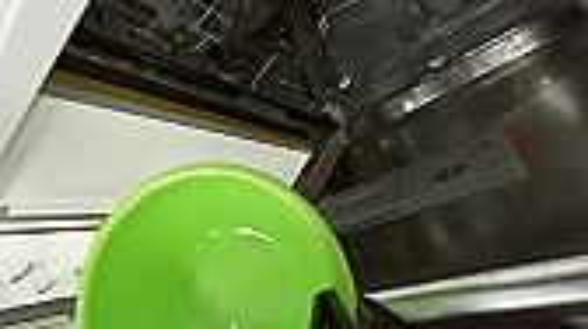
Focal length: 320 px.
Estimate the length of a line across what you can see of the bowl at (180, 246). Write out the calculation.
True span ≈ 11.4 cm
Edges: (92, 246), (341, 246)
Apparent span = 341 − 92 = 249 px
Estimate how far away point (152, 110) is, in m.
0.471
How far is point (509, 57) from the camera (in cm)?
57.3
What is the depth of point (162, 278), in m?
0.167
